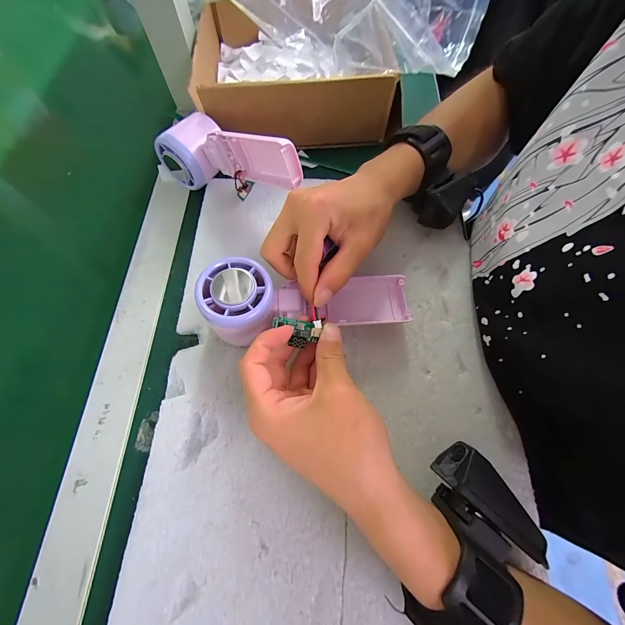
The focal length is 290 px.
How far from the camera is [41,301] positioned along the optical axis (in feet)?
2.096

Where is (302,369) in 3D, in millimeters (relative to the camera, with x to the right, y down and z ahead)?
(-7, 43, 222)

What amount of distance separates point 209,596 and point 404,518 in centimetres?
14.0

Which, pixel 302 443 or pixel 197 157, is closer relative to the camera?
pixel 302 443

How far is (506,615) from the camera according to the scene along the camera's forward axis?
0.462 ft

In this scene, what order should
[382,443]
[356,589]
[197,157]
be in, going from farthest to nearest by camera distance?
1. [197,157]
2. [356,589]
3. [382,443]

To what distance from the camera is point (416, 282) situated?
0.274m

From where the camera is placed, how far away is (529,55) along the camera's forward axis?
0.825 ft

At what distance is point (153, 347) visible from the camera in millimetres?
261

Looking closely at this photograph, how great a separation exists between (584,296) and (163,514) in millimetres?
304

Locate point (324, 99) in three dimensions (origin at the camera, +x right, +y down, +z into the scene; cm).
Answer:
(1.2, -21.3, 29.4)

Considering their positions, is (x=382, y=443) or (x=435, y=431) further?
(x=435, y=431)

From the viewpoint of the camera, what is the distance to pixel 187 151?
0.941 ft

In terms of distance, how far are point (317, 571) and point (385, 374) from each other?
142 millimetres

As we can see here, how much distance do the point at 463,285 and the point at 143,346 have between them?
29.4 centimetres

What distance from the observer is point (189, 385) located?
0.237 meters

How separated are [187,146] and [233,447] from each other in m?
0.284

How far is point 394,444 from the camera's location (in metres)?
0.225

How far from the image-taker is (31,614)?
7.60 inches

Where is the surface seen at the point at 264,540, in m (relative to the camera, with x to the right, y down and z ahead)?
(-0.033, 0.155, 0.200)

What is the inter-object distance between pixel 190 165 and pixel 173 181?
4.6cm

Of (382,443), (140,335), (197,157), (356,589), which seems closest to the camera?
(382,443)
